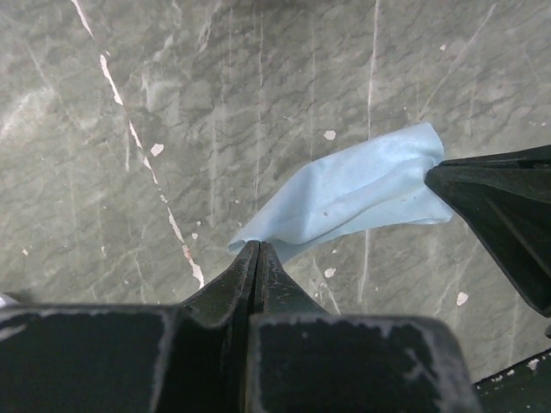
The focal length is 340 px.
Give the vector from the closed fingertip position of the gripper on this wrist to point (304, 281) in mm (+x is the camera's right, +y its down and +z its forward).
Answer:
(19, 32, 87)

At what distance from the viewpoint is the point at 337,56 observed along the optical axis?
21.9 centimetres

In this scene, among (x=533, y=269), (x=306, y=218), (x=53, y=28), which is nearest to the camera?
(x=533, y=269)

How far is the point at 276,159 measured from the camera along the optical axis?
223 mm

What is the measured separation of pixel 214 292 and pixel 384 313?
194 mm

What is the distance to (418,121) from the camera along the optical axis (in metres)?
0.231

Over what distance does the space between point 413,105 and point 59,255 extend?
254 mm

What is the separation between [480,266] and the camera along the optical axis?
0.252 meters

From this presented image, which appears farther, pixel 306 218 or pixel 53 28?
pixel 53 28

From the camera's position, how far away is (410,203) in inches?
7.28

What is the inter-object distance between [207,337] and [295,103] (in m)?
0.198

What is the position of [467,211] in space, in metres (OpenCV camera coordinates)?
(0.092, 0.001, 0.159)

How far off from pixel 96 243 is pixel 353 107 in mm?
190

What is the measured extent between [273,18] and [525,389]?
34.1 cm

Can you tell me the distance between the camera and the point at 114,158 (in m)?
0.210

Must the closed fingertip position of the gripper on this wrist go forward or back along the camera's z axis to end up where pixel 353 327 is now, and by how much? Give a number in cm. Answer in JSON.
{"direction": "back", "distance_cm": 11.7}

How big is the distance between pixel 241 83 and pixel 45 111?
0.120 m

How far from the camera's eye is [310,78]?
218 mm

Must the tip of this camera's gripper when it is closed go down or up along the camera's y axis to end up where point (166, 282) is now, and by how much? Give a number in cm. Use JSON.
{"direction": "down", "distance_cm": 3.1}

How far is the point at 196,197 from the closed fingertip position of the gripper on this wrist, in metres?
0.091

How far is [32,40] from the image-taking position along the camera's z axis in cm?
19.6

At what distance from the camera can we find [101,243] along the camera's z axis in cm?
21.6

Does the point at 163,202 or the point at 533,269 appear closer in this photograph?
the point at 533,269

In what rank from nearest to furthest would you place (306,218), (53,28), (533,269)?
1. (533,269)
2. (306,218)
3. (53,28)

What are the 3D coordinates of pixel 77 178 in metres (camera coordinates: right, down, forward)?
(-0.123, -0.019, 0.209)

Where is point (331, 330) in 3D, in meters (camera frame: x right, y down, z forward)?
(0.005, 0.012, 0.032)

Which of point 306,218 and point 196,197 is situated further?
point 196,197
